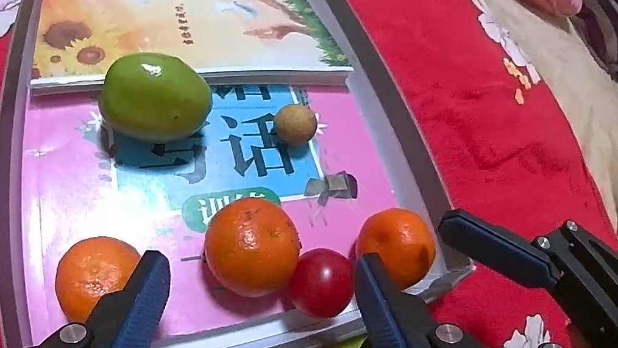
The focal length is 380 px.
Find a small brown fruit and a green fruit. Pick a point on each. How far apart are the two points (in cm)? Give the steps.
Small brown fruit: at (295, 123), depth ≈ 20.2 cm
Green fruit: at (155, 96), depth ≈ 15.9 cm
Offset across the image ≈ 6.5 cm
Depth offset = 20.2 - 15.9 = 4.3 cm
Straight-line distance = √(offset across the image² + depth offset²) = √(6.5² + 4.3²) = 7.8 cm
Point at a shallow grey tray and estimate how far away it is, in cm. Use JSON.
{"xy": [12, 135], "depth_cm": 14.8}
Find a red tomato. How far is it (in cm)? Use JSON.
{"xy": [320, 282], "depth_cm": 15.3}
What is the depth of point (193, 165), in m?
0.189
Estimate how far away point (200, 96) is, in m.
0.171
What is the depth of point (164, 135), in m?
0.170
